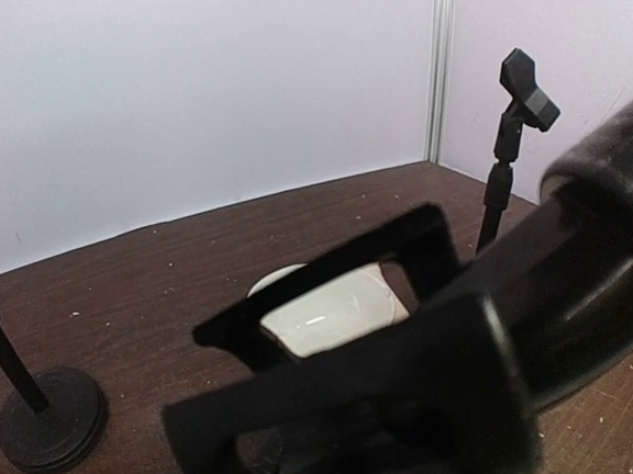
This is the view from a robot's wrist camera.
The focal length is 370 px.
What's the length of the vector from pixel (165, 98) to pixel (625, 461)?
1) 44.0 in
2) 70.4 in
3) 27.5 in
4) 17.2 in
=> 3) 27.5 in
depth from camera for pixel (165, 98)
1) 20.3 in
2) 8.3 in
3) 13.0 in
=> 1) 20.3 in
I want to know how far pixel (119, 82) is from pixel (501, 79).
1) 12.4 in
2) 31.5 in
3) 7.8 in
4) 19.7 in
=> 4) 19.7 in
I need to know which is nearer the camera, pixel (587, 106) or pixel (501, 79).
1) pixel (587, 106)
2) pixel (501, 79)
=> 2) pixel (501, 79)
